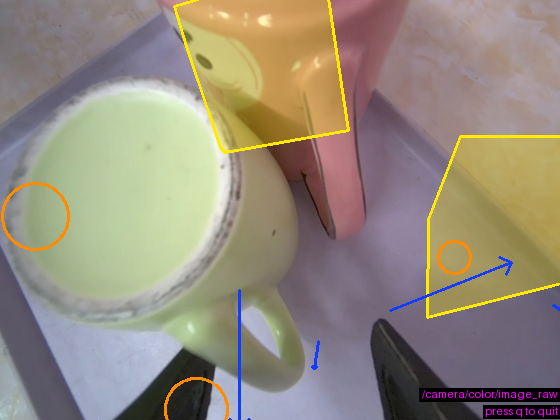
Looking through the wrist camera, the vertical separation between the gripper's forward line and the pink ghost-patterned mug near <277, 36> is 0.096 m up.
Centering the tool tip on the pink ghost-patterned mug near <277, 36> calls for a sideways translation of 0.005 m to the left.
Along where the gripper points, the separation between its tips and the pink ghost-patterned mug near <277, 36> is 0.009 m.
